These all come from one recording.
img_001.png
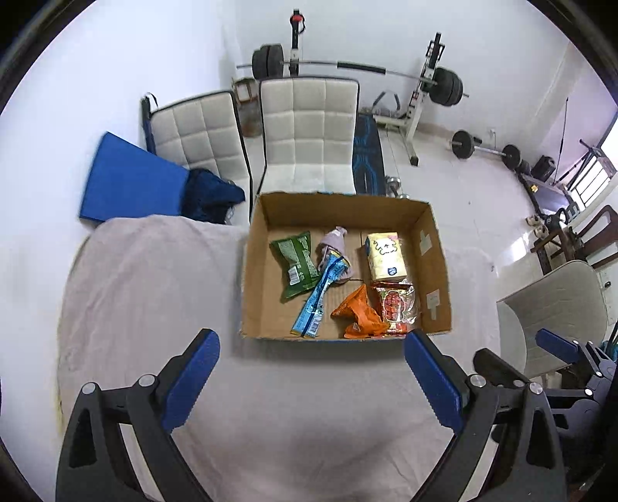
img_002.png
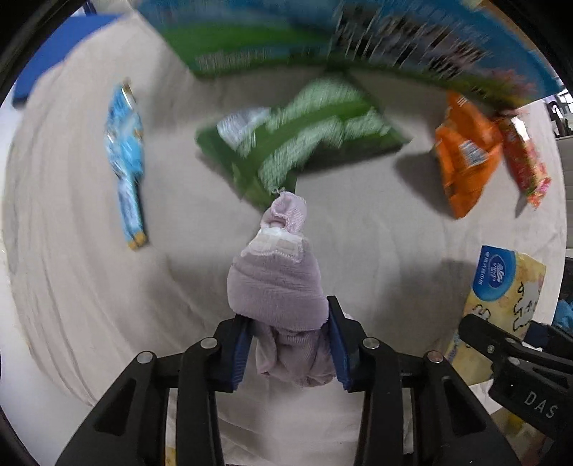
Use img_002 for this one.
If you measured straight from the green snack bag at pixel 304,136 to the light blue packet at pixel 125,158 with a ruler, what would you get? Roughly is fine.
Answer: roughly 17 cm
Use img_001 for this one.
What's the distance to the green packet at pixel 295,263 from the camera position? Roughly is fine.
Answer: roughly 42 cm
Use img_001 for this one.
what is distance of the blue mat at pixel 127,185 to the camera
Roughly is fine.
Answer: roughly 58 cm
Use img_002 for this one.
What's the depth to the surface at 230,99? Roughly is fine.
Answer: roughly 16 cm
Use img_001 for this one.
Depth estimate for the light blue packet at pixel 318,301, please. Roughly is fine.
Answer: roughly 41 cm
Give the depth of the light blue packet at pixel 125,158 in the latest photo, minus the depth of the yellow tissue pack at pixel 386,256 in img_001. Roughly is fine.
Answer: -27 cm
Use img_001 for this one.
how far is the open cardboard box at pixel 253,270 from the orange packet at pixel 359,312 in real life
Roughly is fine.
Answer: roughly 19 cm
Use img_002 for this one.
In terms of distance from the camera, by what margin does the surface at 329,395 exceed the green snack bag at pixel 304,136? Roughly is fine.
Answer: roughly 5 cm
